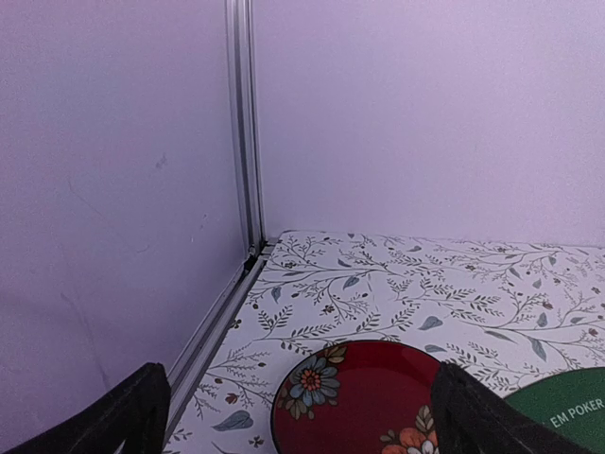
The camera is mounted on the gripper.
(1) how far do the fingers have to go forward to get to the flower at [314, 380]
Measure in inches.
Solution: Still 4.3 inches.
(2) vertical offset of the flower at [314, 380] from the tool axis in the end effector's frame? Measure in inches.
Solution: The TCP, moving up or down in gripper coordinates to center on the flower at [314, 380], needs to go 5.6 inches down.
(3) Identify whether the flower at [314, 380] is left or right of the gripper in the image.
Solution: Pretty sure it's right.
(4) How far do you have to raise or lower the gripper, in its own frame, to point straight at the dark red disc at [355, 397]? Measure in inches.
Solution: In the end effector's frame, the vertical correction needed to align with the dark red disc at [355, 397] is 5.7 inches down.
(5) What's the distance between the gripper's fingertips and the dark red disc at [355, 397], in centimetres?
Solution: The fingertips are 17.8 centimetres from the dark red disc at [355, 397].
